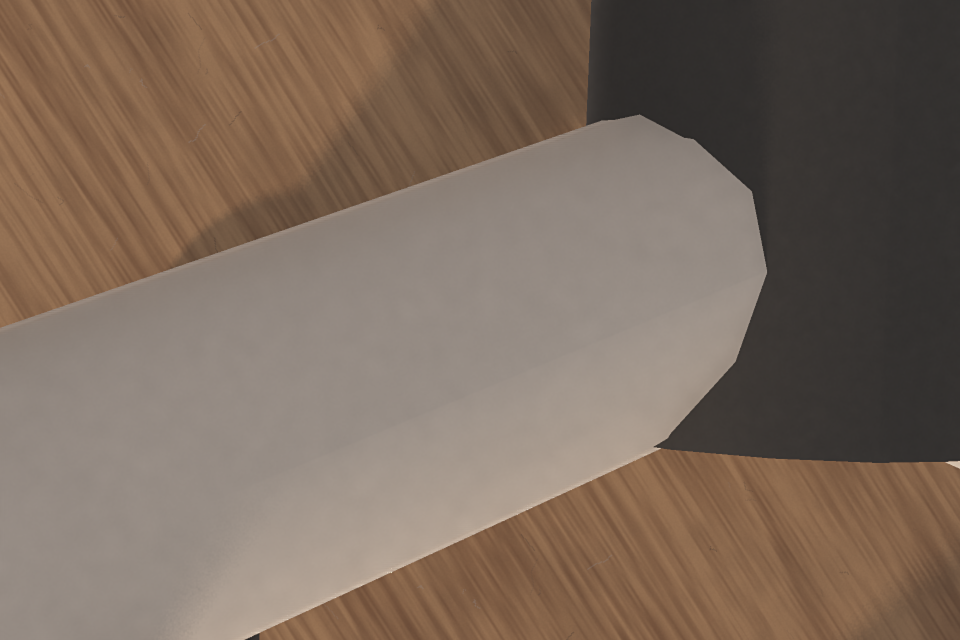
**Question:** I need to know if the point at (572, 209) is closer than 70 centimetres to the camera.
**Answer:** Yes

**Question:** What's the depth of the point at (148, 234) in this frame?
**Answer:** Maybe 60 centimetres.

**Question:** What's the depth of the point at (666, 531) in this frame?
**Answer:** Somewhere near 60 centimetres.

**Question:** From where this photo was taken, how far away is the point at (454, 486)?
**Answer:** The depth is 25 centimetres.

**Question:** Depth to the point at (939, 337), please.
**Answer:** 27 centimetres from the camera.

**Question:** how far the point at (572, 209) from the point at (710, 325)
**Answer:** About 4 centimetres, straight-line.

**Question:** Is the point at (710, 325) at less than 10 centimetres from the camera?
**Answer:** No

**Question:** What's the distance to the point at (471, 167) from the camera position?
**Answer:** About 28 centimetres from the camera.

